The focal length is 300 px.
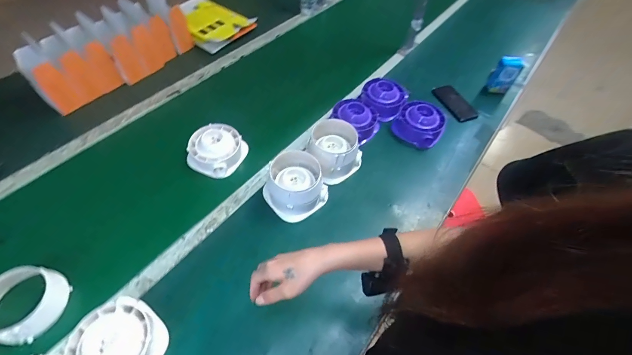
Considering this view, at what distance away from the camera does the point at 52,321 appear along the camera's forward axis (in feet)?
1.868

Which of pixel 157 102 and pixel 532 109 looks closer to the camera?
pixel 157 102

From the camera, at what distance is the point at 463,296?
0.208m

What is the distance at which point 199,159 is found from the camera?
75.9 centimetres

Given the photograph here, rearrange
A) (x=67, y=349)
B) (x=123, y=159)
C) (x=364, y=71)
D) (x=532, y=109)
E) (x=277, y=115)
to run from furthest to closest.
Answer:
(x=532, y=109)
(x=364, y=71)
(x=277, y=115)
(x=123, y=159)
(x=67, y=349)

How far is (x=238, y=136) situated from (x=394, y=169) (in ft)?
1.414

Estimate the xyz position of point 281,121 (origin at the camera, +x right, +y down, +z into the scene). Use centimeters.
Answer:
(-14.9, -24.0, 129.8)

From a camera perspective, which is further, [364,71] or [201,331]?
[364,71]

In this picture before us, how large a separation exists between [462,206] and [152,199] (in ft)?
3.345

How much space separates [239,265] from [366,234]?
1.067 feet

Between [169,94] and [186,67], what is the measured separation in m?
0.199

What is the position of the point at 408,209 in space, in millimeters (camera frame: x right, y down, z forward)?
(227, 79, 742)

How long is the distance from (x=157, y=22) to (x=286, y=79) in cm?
75.7

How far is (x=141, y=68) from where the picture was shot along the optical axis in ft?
3.280

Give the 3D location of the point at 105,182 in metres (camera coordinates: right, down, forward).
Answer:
(-0.492, 0.012, 0.706)

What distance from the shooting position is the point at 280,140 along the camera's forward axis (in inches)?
51.81

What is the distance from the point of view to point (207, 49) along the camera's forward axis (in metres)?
1.087

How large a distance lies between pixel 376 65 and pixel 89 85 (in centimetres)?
113.4

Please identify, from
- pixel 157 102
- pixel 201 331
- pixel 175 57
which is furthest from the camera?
pixel 175 57

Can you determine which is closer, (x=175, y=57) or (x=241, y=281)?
(x=241, y=281)

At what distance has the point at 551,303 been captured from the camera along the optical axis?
6.47 inches

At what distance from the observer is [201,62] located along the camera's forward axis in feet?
3.661

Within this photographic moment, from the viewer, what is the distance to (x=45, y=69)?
77.6 cm
